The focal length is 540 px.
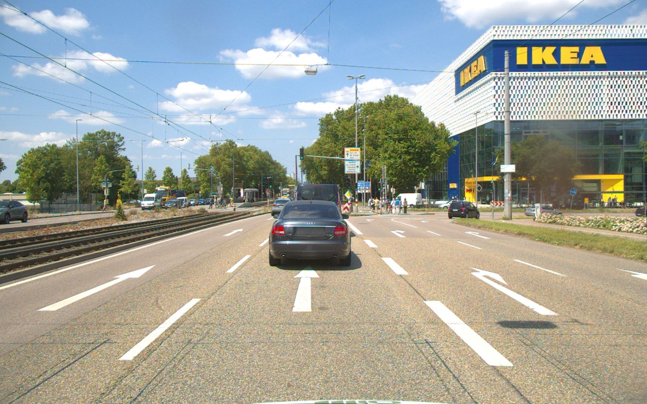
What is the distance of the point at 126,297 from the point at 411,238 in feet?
46.0

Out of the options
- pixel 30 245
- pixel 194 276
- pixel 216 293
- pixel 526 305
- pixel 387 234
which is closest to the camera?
pixel 526 305

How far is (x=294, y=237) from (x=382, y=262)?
2.65 metres

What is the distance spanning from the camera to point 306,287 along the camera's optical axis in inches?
368

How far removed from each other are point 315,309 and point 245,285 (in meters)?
2.44

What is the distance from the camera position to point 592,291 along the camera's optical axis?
9.20m

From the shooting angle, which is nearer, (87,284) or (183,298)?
(183,298)

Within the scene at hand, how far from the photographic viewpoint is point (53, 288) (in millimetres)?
9258

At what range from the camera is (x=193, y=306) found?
7.69m

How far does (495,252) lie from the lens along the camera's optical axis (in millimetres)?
15728

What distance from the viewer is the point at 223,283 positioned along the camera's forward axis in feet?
32.1

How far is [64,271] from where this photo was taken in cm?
1111

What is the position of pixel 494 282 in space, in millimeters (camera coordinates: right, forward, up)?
(3064, 10060, -1478)

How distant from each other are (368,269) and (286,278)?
7.10 ft

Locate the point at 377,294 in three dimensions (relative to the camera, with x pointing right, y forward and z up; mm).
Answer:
(791, 8850, -1477)

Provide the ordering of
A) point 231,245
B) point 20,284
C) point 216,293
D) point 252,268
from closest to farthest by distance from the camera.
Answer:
point 216,293 → point 20,284 → point 252,268 → point 231,245

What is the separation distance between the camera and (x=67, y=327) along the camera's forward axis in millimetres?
6481

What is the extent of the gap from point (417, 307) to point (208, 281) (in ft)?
13.5

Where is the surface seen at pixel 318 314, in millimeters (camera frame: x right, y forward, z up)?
(-133, 7168, -1458)

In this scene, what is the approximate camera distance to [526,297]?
8551mm

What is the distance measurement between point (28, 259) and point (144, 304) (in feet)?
30.8

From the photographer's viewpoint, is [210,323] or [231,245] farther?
[231,245]

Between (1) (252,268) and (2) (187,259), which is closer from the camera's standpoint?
(1) (252,268)
